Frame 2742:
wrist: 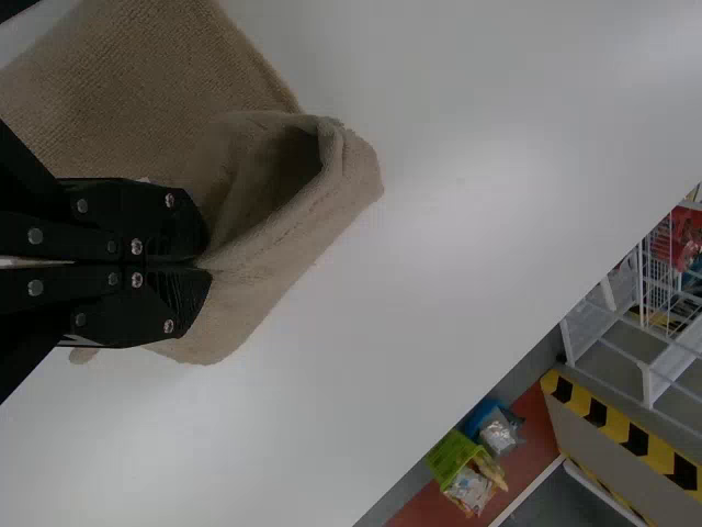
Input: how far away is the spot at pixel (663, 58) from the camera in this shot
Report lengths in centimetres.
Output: 53.7
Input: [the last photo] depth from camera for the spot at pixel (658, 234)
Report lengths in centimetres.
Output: 154.4
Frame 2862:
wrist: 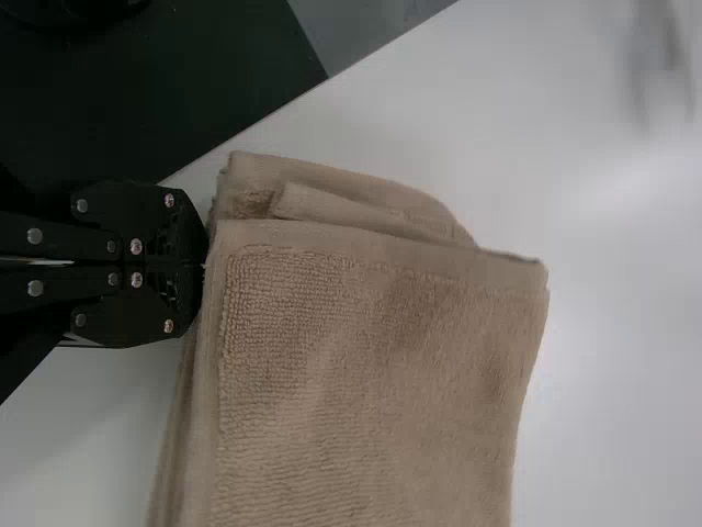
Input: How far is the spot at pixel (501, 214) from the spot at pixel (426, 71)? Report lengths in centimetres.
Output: 11.4
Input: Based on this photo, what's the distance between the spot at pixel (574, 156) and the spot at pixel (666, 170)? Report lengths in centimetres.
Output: 16.2
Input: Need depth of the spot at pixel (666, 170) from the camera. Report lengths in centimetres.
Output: 45.0
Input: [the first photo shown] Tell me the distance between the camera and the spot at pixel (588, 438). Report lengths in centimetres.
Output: 220.4
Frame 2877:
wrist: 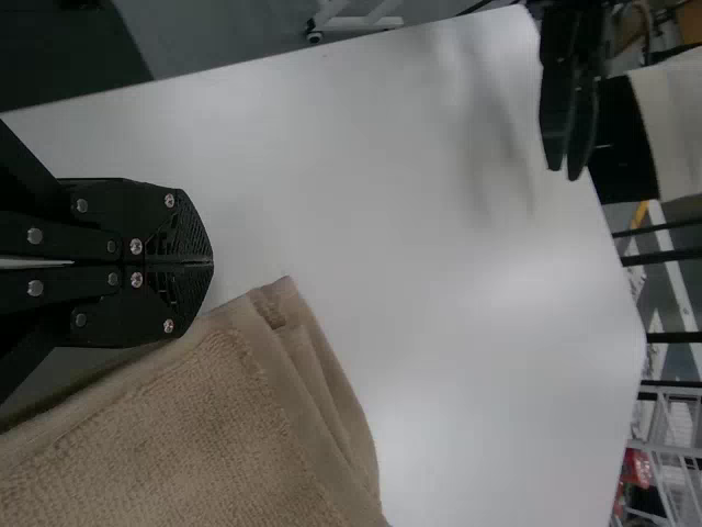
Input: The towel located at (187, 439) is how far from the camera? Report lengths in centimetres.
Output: 19.2
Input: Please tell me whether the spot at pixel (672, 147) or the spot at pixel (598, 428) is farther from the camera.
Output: spot at pixel (672, 147)
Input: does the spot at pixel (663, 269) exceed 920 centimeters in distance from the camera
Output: nope
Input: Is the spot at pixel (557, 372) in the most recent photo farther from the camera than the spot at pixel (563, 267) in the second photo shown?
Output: yep
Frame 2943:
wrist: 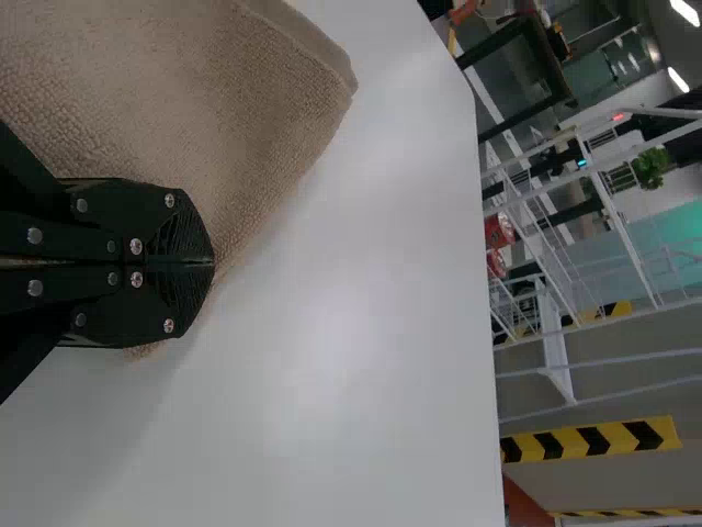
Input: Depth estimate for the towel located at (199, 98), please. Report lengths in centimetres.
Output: 22.7
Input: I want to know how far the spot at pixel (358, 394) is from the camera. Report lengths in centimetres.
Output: 28.2
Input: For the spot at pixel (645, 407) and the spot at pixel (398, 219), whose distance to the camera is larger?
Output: spot at pixel (645, 407)
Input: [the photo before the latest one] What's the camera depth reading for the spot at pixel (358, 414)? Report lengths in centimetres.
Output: 26.6
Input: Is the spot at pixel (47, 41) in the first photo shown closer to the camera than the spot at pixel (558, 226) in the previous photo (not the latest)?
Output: yep
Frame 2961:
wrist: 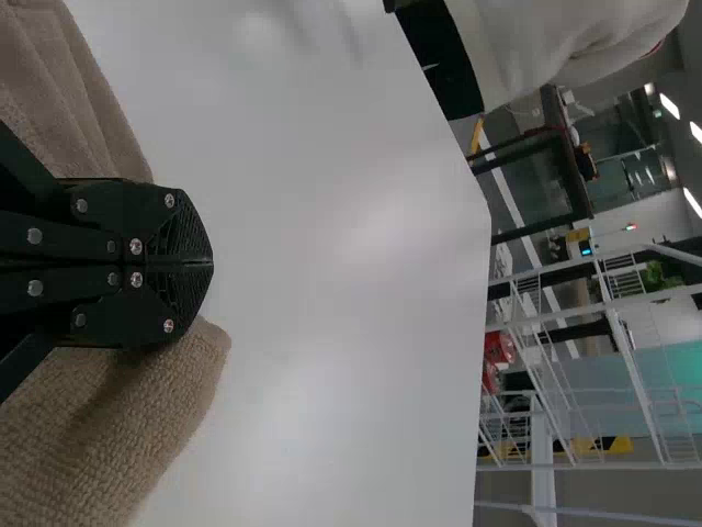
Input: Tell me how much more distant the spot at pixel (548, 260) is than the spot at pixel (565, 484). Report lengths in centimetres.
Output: 486.1
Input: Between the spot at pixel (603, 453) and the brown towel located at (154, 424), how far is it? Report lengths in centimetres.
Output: 226.9
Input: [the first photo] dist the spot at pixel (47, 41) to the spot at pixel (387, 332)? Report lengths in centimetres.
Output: 37.1
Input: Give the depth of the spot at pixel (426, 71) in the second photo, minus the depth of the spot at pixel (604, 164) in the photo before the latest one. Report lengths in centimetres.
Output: -97.8
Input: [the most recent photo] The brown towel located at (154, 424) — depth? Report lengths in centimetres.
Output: 17.2
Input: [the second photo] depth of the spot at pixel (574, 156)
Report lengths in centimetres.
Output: 36.8
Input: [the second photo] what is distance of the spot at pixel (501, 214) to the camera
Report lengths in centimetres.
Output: 31.7
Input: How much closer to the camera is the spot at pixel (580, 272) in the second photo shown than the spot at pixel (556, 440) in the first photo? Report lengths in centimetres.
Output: 229.1
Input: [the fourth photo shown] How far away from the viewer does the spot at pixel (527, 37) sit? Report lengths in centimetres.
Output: 155.9
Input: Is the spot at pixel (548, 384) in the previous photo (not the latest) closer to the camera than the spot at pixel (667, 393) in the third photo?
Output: nope
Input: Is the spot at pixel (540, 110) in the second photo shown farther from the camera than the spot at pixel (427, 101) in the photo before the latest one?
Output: nope
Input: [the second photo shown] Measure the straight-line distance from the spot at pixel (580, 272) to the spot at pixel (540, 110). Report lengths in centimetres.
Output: 14.1
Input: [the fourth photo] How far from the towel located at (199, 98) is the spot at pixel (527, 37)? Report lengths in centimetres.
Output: 167.4
